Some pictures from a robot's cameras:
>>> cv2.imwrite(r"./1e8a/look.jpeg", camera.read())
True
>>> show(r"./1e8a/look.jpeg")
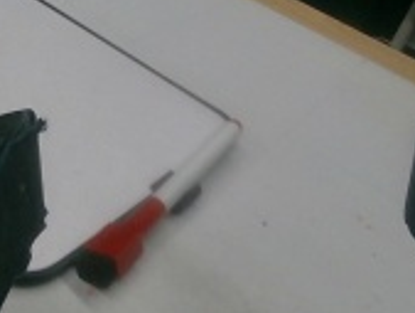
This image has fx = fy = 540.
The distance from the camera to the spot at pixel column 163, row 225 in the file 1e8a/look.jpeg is 0.236 m.
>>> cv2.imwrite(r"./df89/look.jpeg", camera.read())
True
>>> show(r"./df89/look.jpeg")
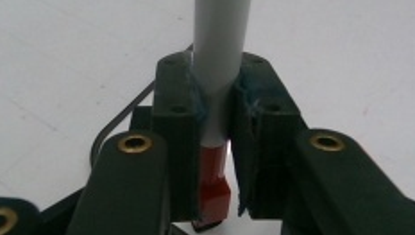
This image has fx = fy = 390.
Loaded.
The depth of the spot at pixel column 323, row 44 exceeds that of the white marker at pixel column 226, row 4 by 0.103 m.
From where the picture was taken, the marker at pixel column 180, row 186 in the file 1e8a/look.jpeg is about 0.246 m away.
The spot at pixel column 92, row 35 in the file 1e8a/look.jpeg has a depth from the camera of 0.334 m.
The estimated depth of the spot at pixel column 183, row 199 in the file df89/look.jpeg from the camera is 0.086 m.
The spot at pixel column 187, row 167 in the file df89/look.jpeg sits 0.085 m from the camera.
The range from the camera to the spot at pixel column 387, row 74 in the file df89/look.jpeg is 0.175 m.
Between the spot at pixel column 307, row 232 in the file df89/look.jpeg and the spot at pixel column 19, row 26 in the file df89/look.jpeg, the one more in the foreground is the spot at pixel column 307, row 232 in the file df89/look.jpeg.
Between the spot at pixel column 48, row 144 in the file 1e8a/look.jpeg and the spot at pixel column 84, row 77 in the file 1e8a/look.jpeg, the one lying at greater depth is the spot at pixel column 84, row 77 in the file 1e8a/look.jpeg.
